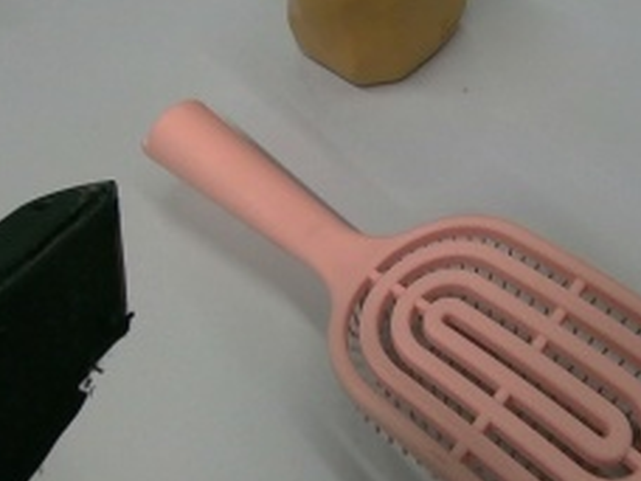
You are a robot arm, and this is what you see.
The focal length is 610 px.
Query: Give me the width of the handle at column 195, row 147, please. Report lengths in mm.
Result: 24 mm
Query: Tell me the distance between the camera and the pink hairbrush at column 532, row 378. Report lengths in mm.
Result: 166 mm
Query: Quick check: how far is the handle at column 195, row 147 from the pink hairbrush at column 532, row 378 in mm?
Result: 142 mm
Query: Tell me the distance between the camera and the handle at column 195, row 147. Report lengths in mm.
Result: 230 mm
